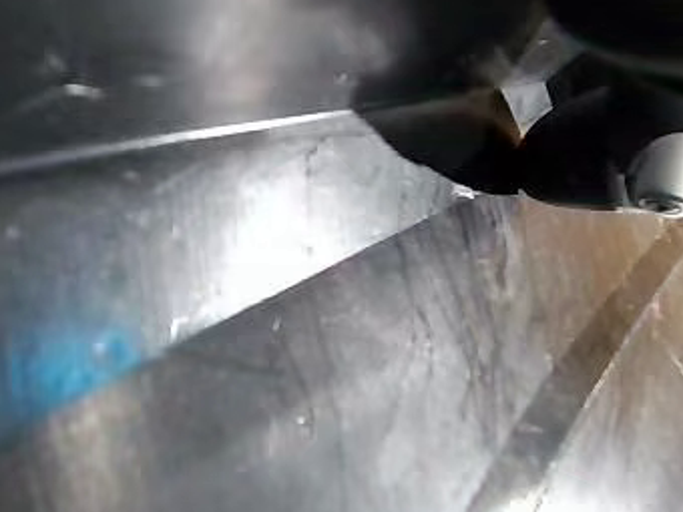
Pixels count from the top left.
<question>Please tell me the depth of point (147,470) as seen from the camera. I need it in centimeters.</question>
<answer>Around 7.6cm.</answer>
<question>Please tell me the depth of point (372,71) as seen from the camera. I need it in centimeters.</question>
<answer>Around 9.8cm.</answer>
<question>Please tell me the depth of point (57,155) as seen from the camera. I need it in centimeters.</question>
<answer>Around 7.6cm.</answer>
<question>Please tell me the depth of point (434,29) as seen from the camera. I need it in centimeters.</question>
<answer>Around 9.6cm.</answer>
